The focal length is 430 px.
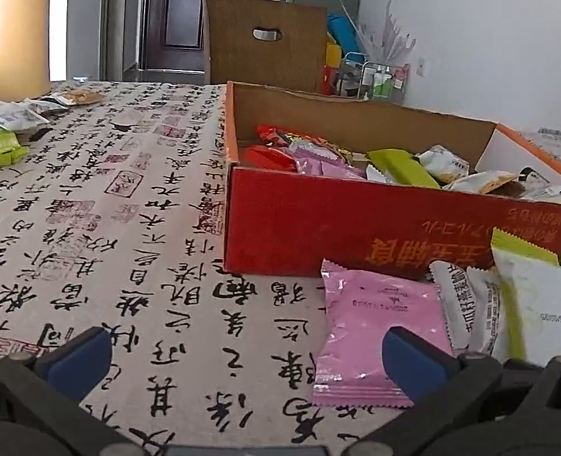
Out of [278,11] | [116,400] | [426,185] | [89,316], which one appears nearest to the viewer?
[116,400]

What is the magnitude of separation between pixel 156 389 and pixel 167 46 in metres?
4.710

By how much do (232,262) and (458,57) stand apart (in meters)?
1.671

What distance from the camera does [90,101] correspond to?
0.530 meters

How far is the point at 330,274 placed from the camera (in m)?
0.240

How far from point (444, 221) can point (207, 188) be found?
0.191 metres

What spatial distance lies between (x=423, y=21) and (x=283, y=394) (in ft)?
6.914

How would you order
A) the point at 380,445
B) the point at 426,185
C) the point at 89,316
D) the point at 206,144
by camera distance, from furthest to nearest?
the point at 206,144
the point at 426,185
the point at 89,316
the point at 380,445

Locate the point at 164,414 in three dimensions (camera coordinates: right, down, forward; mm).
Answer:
(-47, 78, 161)

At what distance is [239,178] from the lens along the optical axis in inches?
8.58

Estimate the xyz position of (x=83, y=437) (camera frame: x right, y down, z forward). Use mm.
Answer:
(-33, 35, 60)

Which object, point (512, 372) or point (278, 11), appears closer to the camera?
point (512, 372)

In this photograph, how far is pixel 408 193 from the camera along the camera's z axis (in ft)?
0.757

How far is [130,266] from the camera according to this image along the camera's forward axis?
0.243 m

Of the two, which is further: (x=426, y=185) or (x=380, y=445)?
(x=426, y=185)

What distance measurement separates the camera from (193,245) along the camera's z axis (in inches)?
10.75

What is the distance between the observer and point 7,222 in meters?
0.260

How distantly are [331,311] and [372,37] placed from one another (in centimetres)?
272.2

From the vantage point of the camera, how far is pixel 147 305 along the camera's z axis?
8.56 inches

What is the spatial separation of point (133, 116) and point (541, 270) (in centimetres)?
46.9

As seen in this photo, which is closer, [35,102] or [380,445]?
[380,445]

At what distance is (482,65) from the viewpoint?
1387 millimetres

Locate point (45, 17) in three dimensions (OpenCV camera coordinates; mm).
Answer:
(-344, -316, 508)
